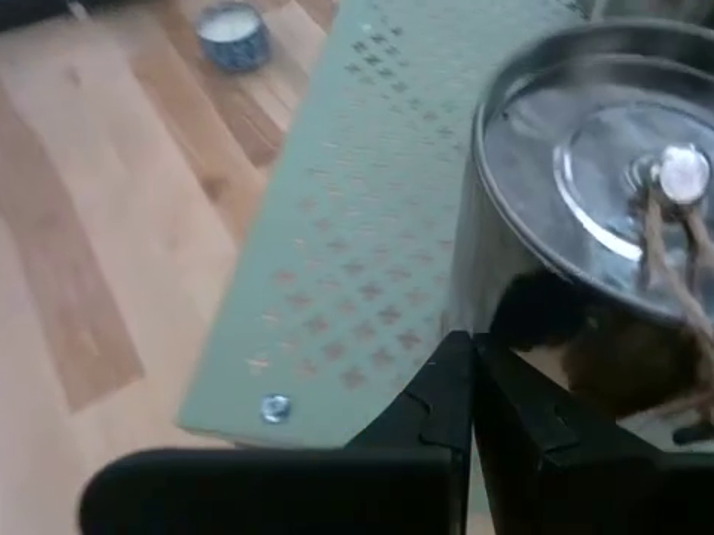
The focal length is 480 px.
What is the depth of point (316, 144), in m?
0.20
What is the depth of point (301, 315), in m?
0.16
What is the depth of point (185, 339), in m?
0.32
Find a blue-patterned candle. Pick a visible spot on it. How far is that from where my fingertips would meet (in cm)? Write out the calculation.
Where the fingertips would meet: pixel (472, 351), depth ≈ 10.9 cm
Blue-patterned candle: pixel (232, 30), depth ≈ 42.3 cm
Ahead = object depth − fingertip depth = 42.3 − 10.9 = 31.4 cm
Right of the fingertips ≈ -18.1 cm
Down from the fingertips ≈ -23.0 cm
Distance = √(ahead² + right² + down²) = √(31.4² + (-18.1)² + (-23.0)²) = 42.9 cm
